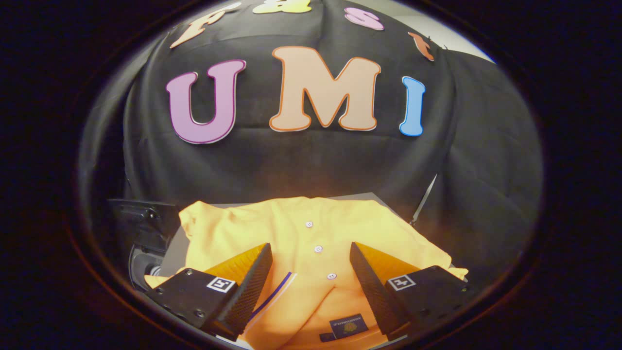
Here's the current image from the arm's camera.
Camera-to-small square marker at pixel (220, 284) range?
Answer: It's 5.8 centimeters away.
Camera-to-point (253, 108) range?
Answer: It's 36.7 centimeters away.
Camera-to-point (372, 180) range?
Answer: It's 60.0 centimeters away.
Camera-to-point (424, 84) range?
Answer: It's 41.8 centimeters away.
